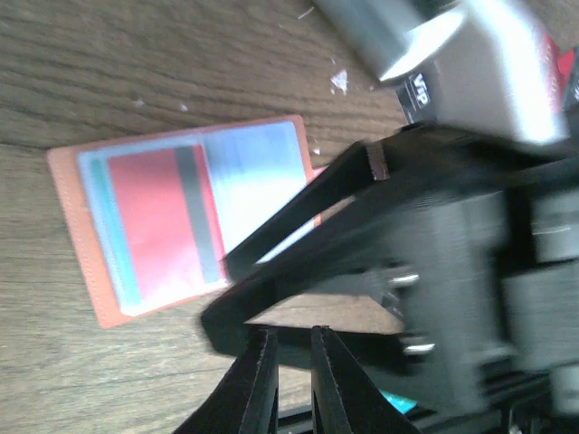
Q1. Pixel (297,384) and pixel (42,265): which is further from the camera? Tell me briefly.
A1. Pixel (297,384) is farther.

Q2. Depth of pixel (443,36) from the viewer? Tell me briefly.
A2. Around 0.087 m.

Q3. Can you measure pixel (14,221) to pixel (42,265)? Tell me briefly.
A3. Somewhere around 0.027 m.

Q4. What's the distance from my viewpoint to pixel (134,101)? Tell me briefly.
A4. Its depth is about 0.207 m.

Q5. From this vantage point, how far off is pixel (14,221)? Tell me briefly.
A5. Maybe 0.185 m.

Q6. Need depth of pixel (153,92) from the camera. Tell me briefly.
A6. 0.211 m or so.

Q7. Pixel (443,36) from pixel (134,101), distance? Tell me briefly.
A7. The distance is about 0.179 m.

